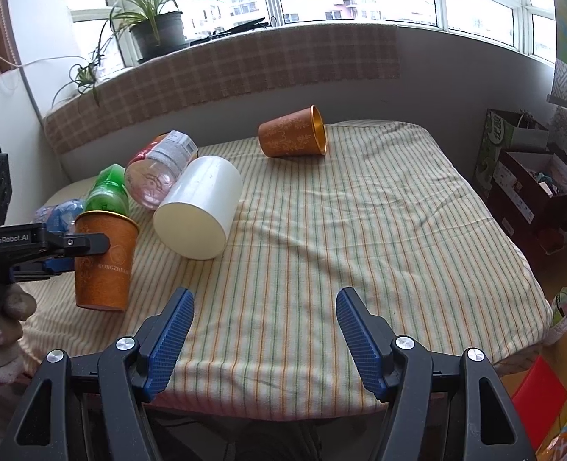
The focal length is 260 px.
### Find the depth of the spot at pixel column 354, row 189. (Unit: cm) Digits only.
29.3

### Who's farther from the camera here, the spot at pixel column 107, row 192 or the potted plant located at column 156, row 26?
potted plant located at column 156, row 26

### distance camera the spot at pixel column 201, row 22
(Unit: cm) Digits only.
91.6

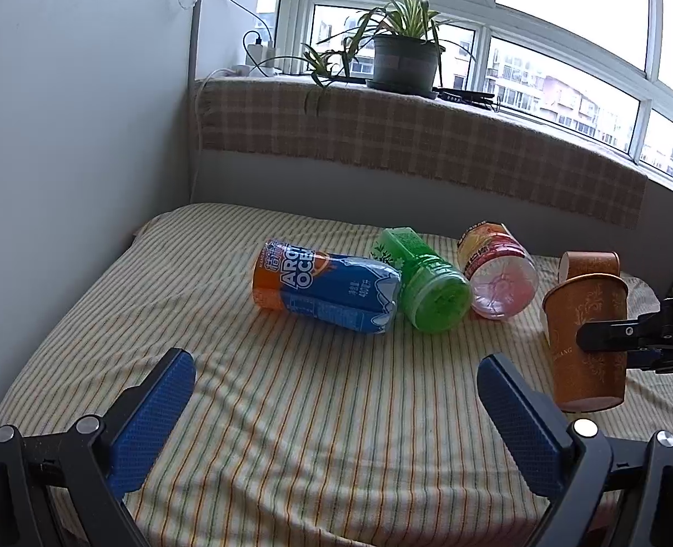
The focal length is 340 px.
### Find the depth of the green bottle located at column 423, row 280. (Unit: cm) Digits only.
29.5

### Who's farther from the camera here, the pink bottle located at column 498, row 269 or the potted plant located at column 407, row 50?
potted plant

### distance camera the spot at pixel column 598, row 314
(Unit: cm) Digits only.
17.9

